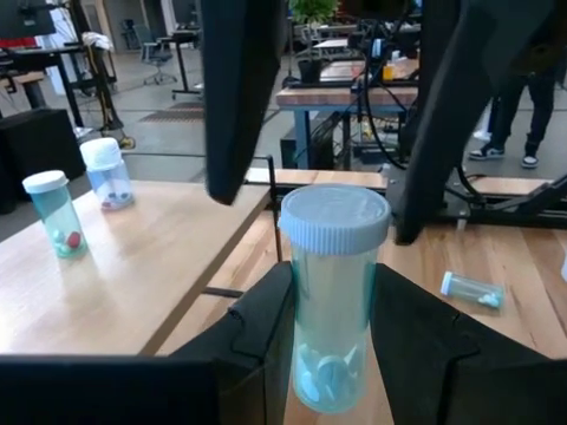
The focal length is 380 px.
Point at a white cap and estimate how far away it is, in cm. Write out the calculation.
Location: (336, 214)
Opposite edges: (280, 219), (389, 219)
Apparent size = 389 − 280 = 109 px
Actual size ≈ 2.5 cm
Depth = focal length × actual size / apparent size = 380 × 2.5 / 109 = 8.7 cm
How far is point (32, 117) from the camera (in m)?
2.696
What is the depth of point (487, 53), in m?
0.083
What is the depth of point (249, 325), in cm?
6.9
